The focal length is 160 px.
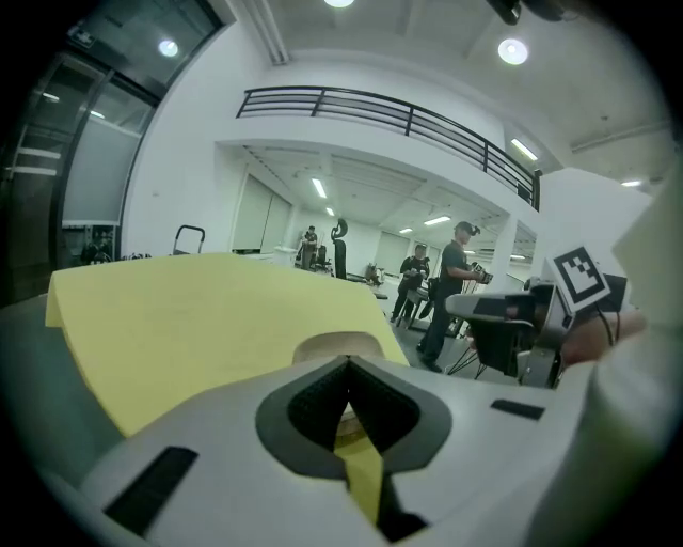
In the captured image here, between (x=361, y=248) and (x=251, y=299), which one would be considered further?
(x=361, y=248)

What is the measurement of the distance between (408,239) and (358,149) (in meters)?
4.29

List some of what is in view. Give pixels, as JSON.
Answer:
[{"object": "glasses case", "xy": [336, 345]}]

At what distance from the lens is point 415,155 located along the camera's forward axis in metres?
1.88

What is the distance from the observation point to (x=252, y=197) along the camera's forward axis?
3.81 metres

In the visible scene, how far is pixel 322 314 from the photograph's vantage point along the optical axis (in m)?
0.48

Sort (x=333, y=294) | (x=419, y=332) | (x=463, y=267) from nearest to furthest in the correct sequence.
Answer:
(x=333, y=294), (x=463, y=267), (x=419, y=332)

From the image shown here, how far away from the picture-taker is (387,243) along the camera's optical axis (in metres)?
5.75

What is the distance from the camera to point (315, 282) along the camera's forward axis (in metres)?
0.82

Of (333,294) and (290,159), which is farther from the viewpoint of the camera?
(290,159)

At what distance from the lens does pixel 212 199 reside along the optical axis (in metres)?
2.45

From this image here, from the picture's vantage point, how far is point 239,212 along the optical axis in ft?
11.49

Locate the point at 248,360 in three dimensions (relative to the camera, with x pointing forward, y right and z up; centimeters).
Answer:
(22.0, -15.5, -13.8)

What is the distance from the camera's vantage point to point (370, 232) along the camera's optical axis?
595.6 cm

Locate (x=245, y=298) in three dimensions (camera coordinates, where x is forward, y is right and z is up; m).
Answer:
(0.434, -0.292, -0.070)

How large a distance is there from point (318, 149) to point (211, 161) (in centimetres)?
198.7

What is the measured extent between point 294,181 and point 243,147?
72.35 inches

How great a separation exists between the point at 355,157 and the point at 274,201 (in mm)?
3928
